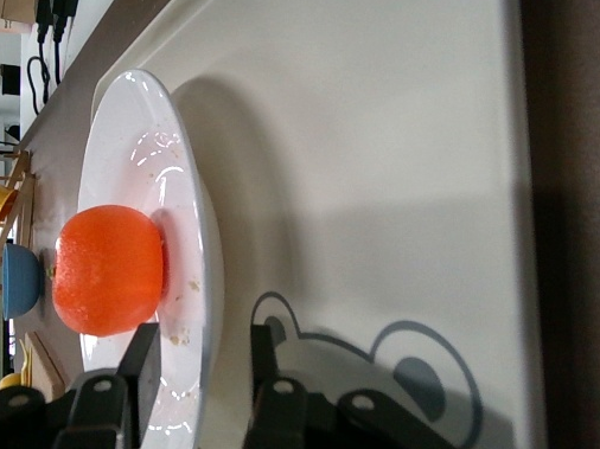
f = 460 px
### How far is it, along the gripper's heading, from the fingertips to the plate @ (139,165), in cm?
13.5 cm

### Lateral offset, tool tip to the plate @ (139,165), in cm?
4.9 cm to the left

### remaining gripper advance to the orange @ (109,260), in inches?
3.0 in

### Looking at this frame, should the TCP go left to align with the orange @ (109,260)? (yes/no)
yes

